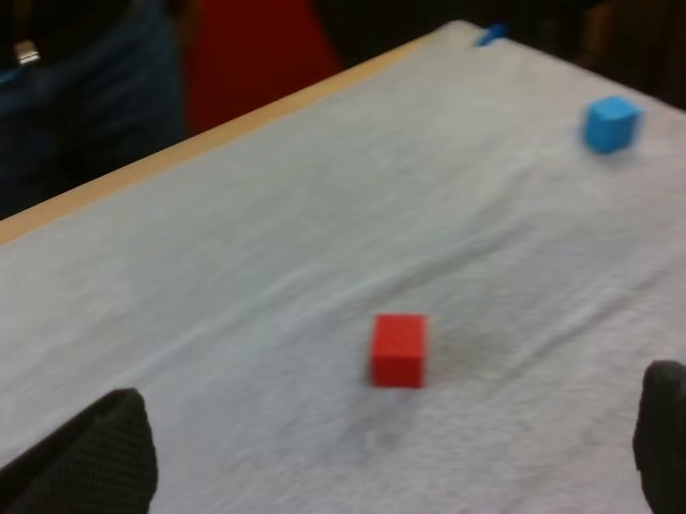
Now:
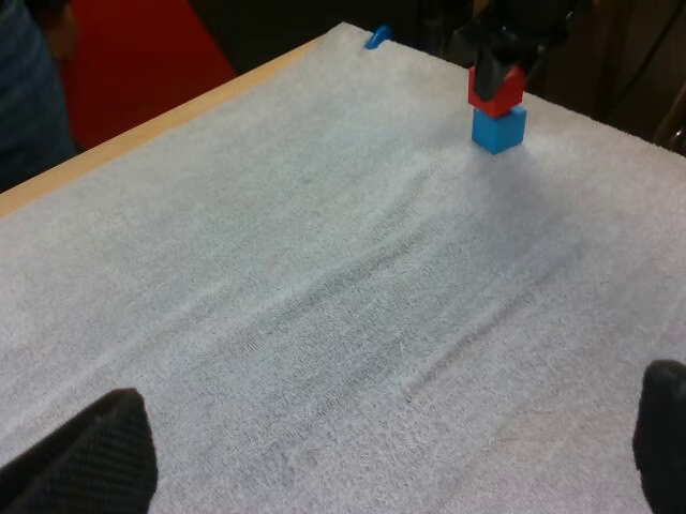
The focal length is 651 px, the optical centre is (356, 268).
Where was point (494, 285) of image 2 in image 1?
[592, 287]
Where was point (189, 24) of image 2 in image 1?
[304, 20]
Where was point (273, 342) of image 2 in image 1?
[359, 326]
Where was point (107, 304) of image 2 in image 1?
[207, 278]
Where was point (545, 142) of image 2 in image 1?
[657, 145]
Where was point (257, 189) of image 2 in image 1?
[356, 178]
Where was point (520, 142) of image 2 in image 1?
[632, 144]
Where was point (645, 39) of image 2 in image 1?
out of view
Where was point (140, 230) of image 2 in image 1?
[243, 212]
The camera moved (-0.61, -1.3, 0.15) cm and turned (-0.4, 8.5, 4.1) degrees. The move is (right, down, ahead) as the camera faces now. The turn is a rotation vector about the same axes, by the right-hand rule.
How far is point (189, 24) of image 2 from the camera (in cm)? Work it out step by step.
In image 1: (304, 20)
Lens distortion: small
Without the rotation = (304, 20) rotated by (0.4, -8.5, -4.1) degrees = (186, 16)
Parallax in y = 16 - 24 = -8 px, too small to triangulate
Depth ≈ 109.0 cm
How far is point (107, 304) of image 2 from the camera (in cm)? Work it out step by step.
In image 1: (207, 278)
Lens distortion: small
Without the rotation = (207, 278) rotated by (0.4, -8.5, -4.1) degrees = (102, 289)
Parallax in y = 289 - 304 = -15 px
Pixels from centre = 289 - 268 = 21 px
Depth = (focal length × move down - pixels from centre × move ahead) / parallax = (651 × (-1.3) - 21 × 0.15) / (-15) = (-846.3 - 3.15) / (-15) = -849.45 / (-15) = 56.6 cm
